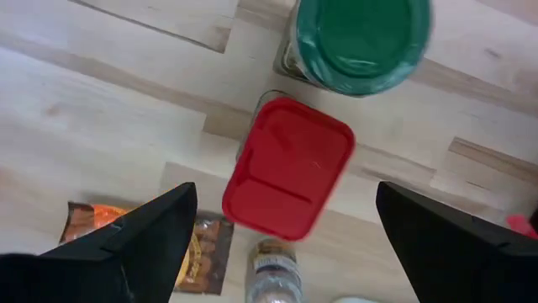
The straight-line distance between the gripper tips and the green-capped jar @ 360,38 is 6.2 cm.
